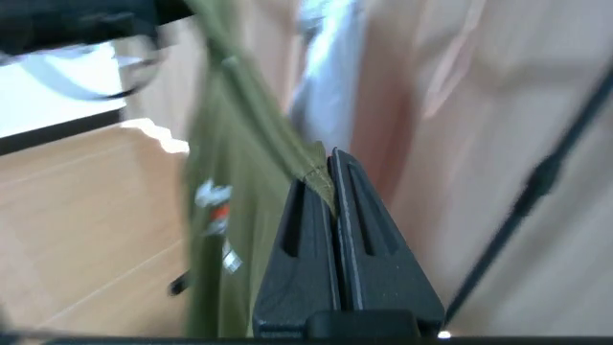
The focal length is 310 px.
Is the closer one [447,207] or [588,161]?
[588,161]

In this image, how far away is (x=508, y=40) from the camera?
512mm

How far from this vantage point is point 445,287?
0.798 m

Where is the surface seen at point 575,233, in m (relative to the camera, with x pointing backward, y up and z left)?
(-0.570, -0.111, -0.501)

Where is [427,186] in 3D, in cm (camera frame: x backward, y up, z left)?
(-72.2, -3.0, -28.3)

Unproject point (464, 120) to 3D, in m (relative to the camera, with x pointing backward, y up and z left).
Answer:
(-0.610, 0.106, -0.312)

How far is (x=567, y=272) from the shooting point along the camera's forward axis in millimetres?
606

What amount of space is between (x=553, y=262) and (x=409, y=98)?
1.435 feet

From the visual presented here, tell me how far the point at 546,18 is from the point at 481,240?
44.3 cm

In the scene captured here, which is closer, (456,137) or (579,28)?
(579,28)

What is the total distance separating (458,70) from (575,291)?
19.68 inches

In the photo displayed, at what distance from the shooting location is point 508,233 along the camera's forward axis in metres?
0.468

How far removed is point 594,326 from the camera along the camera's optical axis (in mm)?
619

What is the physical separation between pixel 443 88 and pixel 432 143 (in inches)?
4.71

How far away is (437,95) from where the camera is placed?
2.031 feet

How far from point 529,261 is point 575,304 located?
117 millimetres

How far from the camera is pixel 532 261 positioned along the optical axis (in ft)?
2.088

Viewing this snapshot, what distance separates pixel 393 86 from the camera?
662 mm

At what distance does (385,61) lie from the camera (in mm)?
646

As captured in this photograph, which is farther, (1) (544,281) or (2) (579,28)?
(1) (544,281)

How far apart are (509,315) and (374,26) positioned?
0.723 metres
